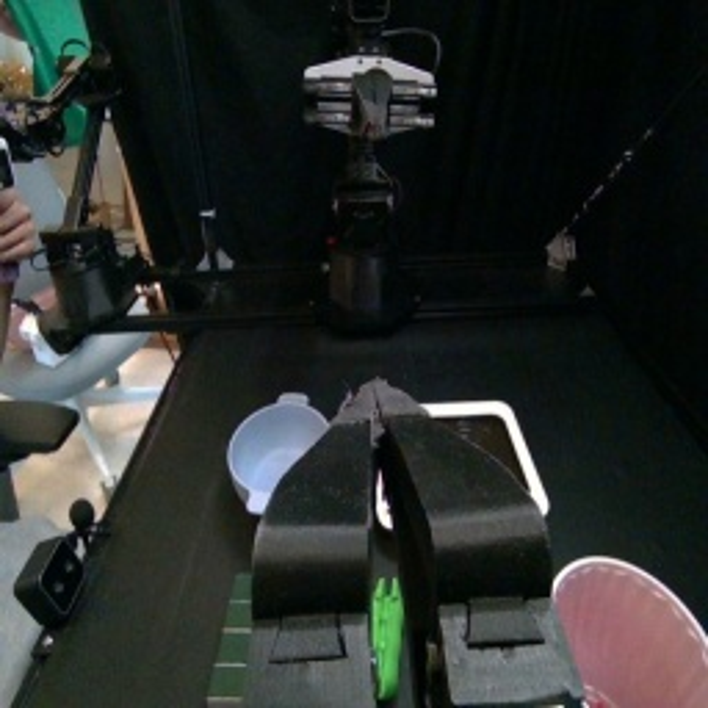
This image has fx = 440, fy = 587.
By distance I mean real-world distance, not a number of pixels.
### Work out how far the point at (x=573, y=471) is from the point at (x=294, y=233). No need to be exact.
Around 627mm.

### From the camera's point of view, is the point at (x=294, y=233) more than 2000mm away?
No.

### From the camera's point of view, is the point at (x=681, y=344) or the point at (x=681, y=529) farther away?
The point at (x=681, y=344).

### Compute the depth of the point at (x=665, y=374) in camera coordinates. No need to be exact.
Around 650mm.

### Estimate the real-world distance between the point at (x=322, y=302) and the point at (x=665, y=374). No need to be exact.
Around 564mm.

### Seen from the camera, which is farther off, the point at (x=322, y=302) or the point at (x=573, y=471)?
The point at (x=322, y=302).

